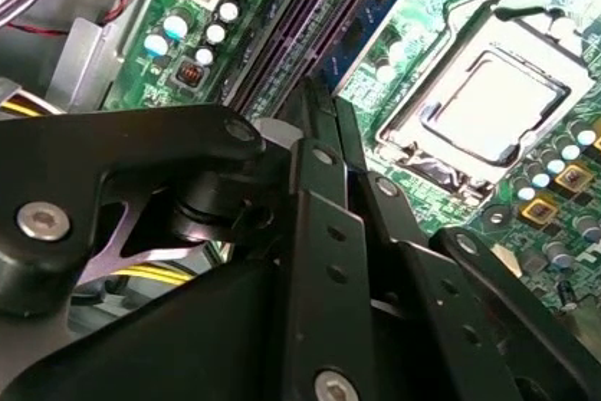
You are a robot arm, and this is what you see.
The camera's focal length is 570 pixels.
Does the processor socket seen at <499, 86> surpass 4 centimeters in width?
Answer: yep
